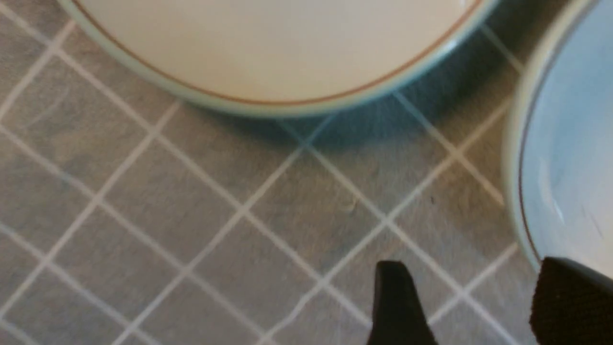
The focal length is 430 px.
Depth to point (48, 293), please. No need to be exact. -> 20 cm.
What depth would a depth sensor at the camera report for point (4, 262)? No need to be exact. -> 19 cm.
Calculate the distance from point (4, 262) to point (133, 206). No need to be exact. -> 7 cm.
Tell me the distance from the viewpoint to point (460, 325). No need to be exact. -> 20 cm.
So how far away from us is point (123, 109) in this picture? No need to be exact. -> 18 cm.
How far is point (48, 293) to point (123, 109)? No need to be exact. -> 9 cm.
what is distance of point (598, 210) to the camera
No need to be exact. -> 18 cm.
